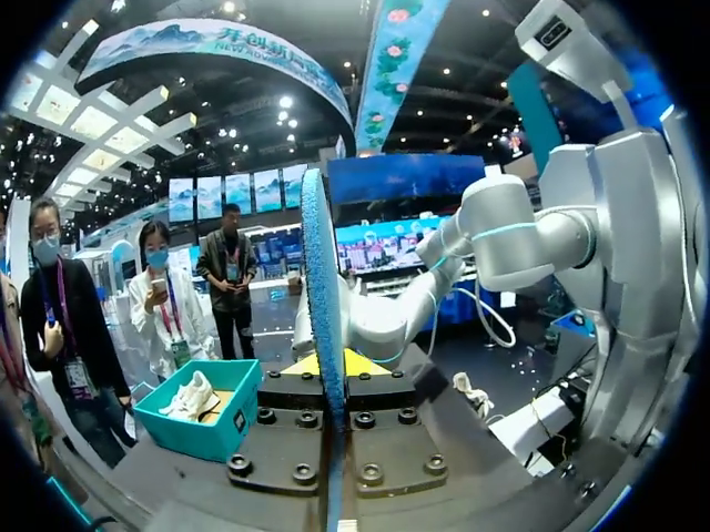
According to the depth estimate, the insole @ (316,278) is 0.07 meters from the camera.
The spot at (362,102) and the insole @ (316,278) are 5.27 meters apart.
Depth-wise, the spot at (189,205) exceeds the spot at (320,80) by 2.22 meters.
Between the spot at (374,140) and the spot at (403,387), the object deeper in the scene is the spot at (374,140).
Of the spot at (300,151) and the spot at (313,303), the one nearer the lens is the spot at (313,303).
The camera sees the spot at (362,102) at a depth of 4.07 meters.
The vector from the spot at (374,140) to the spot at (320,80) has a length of 2.36 meters.
